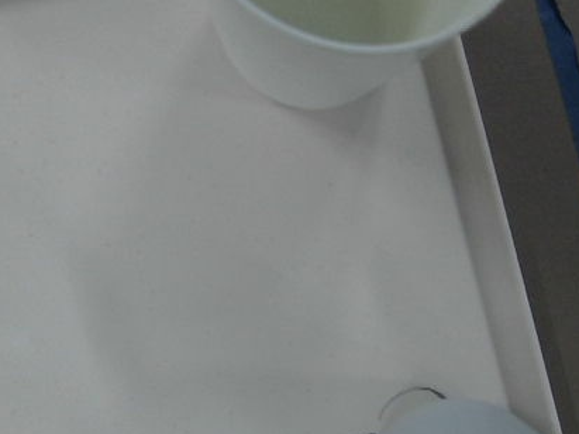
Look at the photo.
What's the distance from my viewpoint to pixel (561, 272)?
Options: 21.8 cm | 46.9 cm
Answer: 21.8 cm
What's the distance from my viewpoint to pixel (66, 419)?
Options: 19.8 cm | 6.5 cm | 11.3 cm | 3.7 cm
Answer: 19.8 cm
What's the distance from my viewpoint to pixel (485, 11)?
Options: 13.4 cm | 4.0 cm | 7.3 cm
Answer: 13.4 cm
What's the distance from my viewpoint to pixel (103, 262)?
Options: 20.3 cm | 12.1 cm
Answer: 20.3 cm
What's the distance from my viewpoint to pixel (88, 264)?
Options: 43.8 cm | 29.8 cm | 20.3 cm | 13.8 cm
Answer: 20.3 cm
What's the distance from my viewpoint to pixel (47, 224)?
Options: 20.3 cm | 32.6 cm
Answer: 20.3 cm
